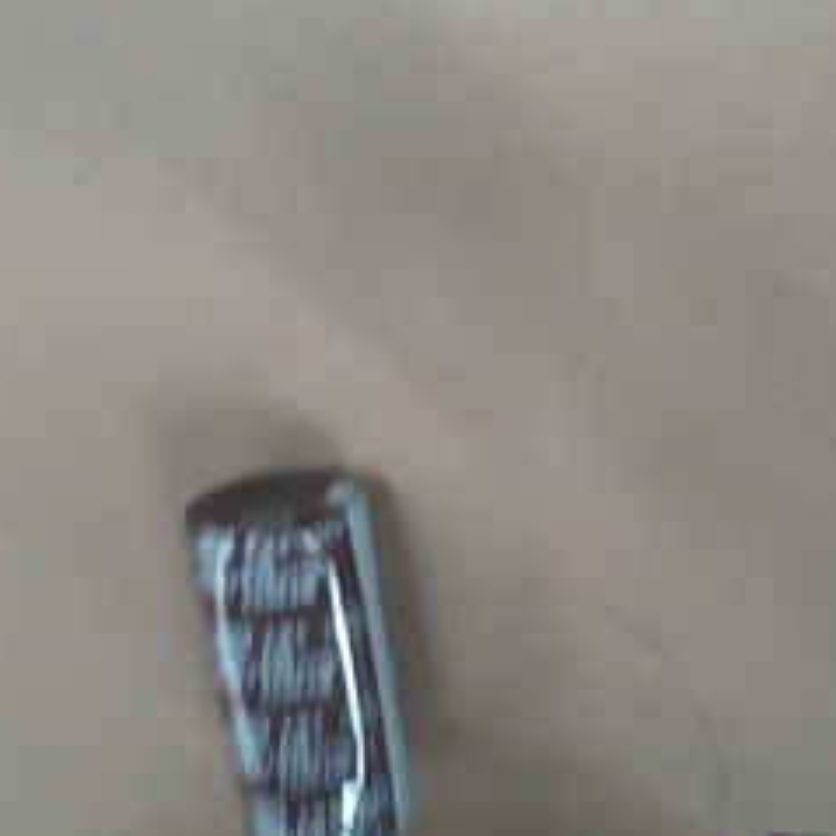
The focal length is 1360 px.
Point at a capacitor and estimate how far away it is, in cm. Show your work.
Position in the image: (299, 662)
Edge pixels: (218, 687), (395, 660)
Apparent size = √((395 - 218)² + (687 - 660)²) = 179 px
Physical size ≈ 2.9 cm
Distance = focal length × physical size / apparent size = 1360 × 2.9 / 179 = 22.0 cm
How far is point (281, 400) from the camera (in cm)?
23.4
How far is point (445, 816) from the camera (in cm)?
25.3
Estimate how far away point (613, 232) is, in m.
0.216
